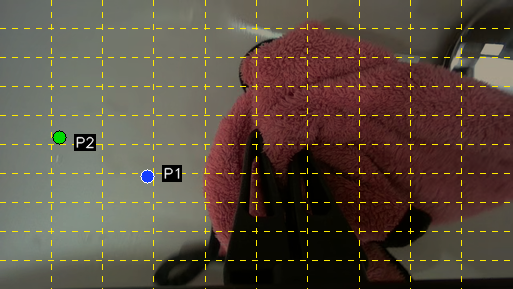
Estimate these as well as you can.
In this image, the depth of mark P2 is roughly 17.7 cm.
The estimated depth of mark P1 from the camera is 17.8 cm.
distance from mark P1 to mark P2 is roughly 6.7 cm
